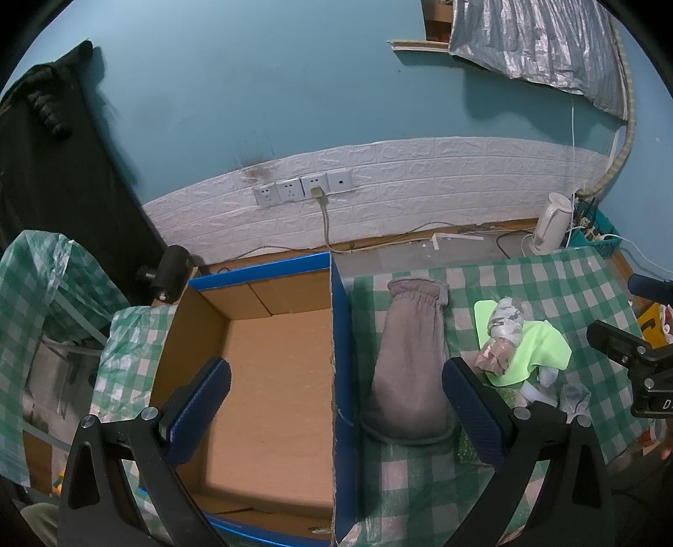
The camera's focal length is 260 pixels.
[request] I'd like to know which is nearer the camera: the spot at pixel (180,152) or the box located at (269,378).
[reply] The box located at (269,378).
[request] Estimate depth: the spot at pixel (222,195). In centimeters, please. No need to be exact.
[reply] 82 cm.
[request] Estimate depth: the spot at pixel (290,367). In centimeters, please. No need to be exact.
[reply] 34 cm.
